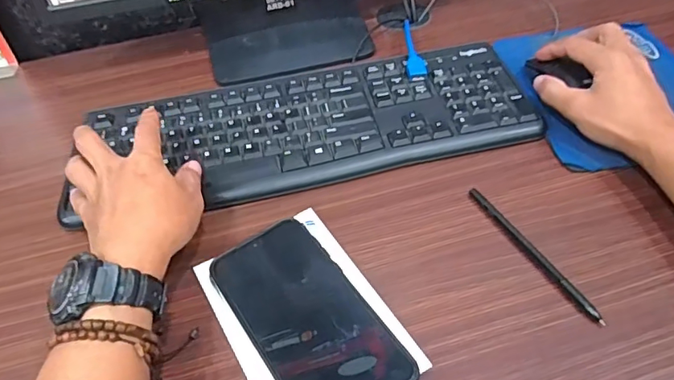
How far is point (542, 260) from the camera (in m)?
0.372
